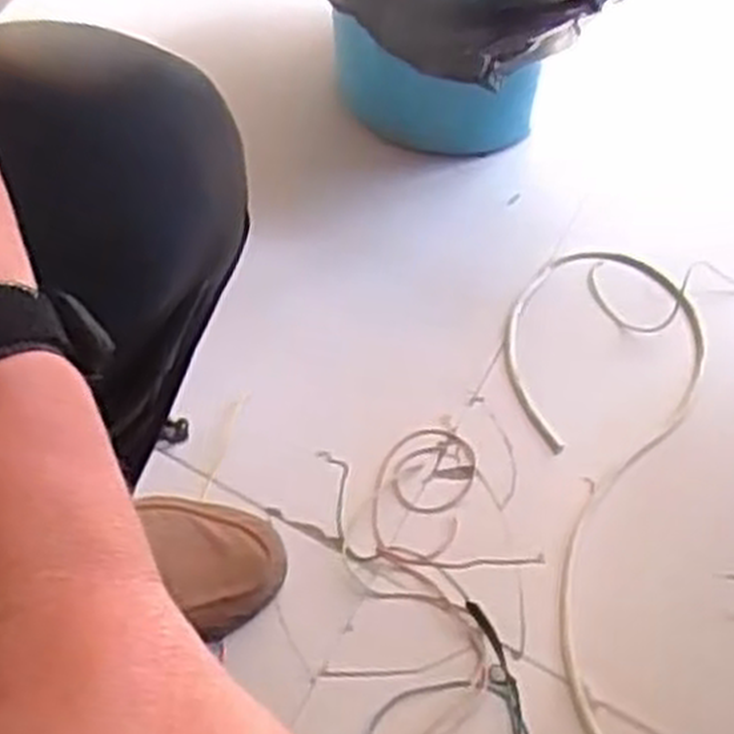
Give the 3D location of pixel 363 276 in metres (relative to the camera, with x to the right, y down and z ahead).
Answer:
(-0.003, -0.079, 0.894)

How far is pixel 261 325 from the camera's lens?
864 millimetres

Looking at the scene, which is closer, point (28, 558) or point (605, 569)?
point (28, 558)

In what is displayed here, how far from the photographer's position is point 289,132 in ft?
3.011

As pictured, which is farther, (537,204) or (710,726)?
(537,204)

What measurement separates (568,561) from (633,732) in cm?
11.3

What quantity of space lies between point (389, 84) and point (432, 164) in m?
0.117

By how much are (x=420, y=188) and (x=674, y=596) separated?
0.398 m

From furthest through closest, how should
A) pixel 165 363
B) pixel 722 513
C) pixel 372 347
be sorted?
1. pixel 372 347
2. pixel 722 513
3. pixel 165 363

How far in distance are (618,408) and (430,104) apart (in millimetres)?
285

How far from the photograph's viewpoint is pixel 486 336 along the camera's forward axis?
0.836m

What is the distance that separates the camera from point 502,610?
2.376 feet

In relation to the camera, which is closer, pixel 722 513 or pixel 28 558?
pixel 28 558

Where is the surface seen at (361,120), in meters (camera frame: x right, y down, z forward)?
(-0.005, -0.223, 0.919)

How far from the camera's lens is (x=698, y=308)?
0.839m

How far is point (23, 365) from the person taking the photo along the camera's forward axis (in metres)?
0.247

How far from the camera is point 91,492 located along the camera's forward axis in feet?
0.777

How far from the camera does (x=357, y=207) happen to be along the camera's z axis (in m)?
0.925

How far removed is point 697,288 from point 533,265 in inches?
5.19

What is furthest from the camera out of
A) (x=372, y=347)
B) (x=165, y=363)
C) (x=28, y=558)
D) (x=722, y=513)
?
(x=372, y=347)

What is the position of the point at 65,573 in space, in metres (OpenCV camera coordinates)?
(-0.062, 0.042, 0.222)

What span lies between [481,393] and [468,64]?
0.829 ft

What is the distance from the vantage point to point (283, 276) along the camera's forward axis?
897 mm
